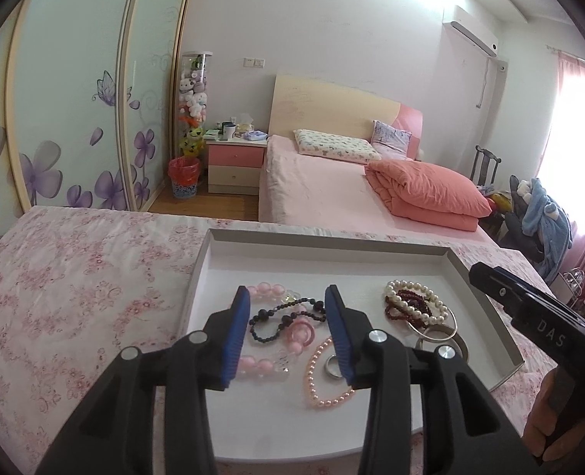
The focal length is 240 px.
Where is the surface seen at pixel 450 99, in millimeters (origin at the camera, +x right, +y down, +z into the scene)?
(1747, -1504, 1826)

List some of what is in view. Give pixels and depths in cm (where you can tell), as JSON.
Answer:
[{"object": "pink pearl bracelet", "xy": [320, 384]}, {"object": "pink flowered cloth", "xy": [77, 276]}, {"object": "black bead bracelet", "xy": [277, 319]}, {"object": "bed", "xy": [327, 187], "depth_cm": 122.1}, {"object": "white tray", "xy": [327, 249], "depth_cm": 26.3}, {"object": "silver ring", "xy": [333, 367]}]

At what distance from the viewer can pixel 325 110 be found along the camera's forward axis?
181.4 cm

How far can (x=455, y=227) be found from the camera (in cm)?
111.4

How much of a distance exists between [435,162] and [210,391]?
2.922 meters

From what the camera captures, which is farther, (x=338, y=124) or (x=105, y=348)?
(x=338, y=124)

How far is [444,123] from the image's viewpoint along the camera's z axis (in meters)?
1.998

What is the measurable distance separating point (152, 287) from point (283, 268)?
0.449 feet

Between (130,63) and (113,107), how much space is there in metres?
0.300

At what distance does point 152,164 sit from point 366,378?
1900 mm

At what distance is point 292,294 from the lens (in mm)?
218

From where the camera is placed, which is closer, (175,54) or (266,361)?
(266,361)

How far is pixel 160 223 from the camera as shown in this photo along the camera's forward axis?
0.920ft

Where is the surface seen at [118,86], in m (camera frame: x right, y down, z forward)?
(-0.935, -0.817, 0.815)

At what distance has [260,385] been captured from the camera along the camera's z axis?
0.480 ft

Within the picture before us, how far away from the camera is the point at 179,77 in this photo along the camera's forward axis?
1439 millimetres

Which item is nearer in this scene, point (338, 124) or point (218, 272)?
point (218, 272)

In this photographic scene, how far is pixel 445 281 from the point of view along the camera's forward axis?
27.5 centimetres
